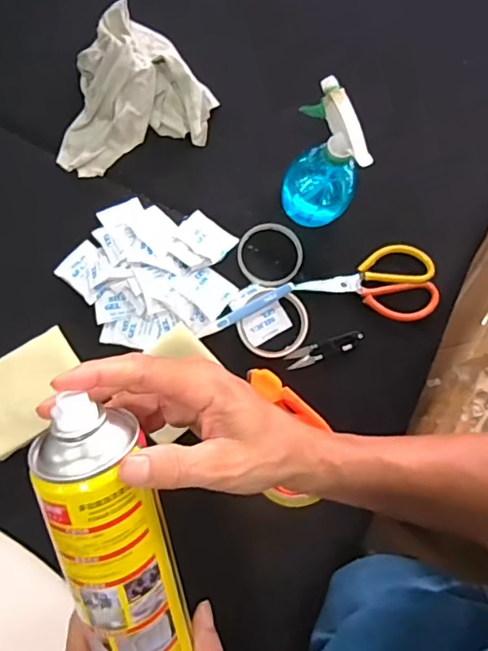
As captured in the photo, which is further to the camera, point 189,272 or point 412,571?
point 189,272

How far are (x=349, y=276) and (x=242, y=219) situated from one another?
16.2 centimetres

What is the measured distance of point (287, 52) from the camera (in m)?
0.698

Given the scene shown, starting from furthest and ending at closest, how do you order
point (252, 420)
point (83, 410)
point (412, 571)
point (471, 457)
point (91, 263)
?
point (91, 263) → point (412, 571) → point (471, 457) → point (252, 420) → point (83, 410)

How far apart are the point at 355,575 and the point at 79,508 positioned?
16.53 inches

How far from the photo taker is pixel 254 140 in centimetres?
71.1

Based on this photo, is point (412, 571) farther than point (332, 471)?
Yes

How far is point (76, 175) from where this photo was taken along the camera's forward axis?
0.683 meters

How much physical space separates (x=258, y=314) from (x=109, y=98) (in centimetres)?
36.4

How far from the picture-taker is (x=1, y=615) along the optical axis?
0.517 meters

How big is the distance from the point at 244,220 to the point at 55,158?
0.276 m

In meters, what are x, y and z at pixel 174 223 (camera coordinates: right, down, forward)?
(-0.093, -0.137, 0.678)

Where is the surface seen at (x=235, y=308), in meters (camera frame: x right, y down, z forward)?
(-0.012, -0.023, 0.668)

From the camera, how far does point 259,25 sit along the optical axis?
0.698m

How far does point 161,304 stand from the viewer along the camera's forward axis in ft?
2.087

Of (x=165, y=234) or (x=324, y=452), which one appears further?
(x=165, y=234)

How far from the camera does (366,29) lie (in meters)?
0.675

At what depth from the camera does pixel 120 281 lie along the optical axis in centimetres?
64.4

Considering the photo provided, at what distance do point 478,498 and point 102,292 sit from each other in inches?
18.10

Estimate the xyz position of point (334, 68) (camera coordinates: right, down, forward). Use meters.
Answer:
(0.124, -0.351, 0.686)

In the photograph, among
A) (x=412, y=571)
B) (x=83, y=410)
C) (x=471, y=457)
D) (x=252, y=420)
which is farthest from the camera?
(x=412, y=571)

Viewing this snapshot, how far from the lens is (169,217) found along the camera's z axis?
0.680 metres

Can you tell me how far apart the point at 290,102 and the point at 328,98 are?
0.192 m
